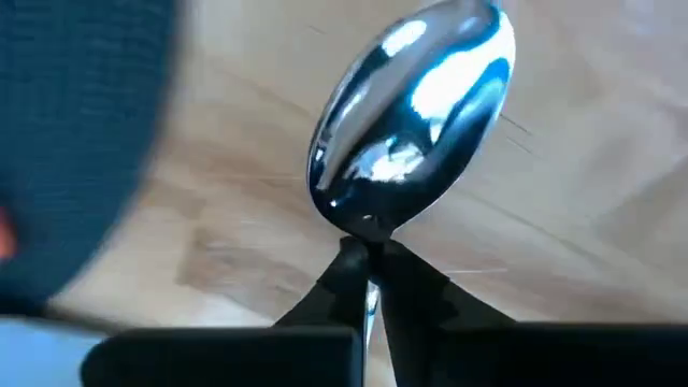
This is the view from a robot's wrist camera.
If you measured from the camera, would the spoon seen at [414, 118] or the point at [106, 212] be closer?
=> The spoon seen at [414, 118]
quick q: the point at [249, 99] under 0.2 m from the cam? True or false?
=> True
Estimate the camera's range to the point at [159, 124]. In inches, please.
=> 4.1 in
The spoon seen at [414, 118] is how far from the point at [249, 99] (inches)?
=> 1.8 in
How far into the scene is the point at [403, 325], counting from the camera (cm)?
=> 7.4 cm
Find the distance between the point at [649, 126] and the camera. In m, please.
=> 0.094 m
